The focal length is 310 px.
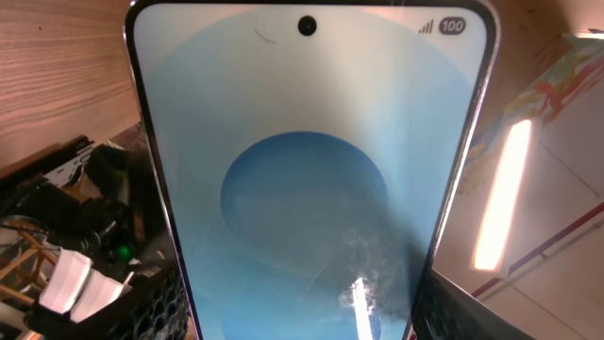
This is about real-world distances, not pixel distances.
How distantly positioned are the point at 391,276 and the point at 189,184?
0.193ft

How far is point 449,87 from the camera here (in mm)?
63

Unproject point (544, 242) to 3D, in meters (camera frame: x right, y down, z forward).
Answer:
(1.379, 0.407, 1.728)

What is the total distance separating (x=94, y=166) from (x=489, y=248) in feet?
6.91

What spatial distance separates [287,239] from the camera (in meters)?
0.08

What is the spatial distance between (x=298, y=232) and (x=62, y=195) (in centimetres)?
53.4

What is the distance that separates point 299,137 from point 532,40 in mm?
935

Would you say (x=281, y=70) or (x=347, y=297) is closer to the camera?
(x=281, y=70)

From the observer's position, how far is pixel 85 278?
1.571 feet

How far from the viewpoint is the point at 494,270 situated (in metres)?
1.71

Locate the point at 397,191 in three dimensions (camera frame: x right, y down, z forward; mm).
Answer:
(23, 5, 74)

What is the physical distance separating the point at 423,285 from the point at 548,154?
214.1cm

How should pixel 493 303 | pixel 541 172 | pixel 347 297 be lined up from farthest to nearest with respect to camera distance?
pixel 493 303
pixel 541 172
pixel 347 297

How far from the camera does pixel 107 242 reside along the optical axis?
450 mm

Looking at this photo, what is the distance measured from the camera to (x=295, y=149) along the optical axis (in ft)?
0.23

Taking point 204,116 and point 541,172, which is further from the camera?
point 541,172

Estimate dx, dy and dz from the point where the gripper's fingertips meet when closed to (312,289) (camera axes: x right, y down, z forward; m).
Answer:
(0.004, 0.000, -0.007)

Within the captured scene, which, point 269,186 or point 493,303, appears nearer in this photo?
point 269,186

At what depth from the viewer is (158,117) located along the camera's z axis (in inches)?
2.66

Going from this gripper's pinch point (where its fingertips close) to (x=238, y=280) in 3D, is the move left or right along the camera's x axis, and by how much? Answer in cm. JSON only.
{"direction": "left", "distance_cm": 1.7}

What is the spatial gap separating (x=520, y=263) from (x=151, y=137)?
2.24 meters

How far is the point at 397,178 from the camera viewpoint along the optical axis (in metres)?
0.07

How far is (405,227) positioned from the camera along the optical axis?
78mm

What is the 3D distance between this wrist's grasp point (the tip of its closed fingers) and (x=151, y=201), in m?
0.35

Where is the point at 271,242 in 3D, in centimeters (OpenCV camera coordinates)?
(-0.8, 1.9, 8.1)

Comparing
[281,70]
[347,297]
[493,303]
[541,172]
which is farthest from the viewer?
[493,303]

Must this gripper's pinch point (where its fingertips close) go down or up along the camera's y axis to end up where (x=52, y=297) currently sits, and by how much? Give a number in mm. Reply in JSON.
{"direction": "down", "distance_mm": 179}
